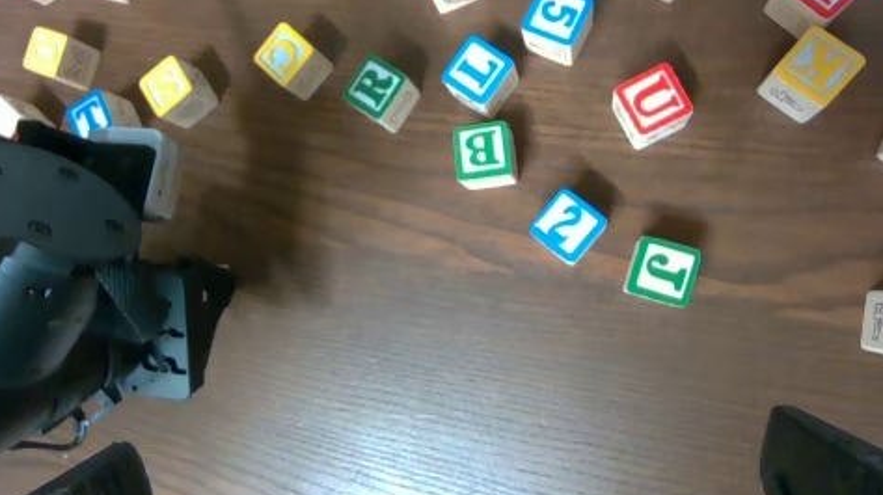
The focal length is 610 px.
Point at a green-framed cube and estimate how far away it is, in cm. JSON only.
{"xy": [665, 265], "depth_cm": 30.1}
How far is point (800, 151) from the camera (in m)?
0.316
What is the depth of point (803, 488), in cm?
8.4
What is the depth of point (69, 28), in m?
0.439
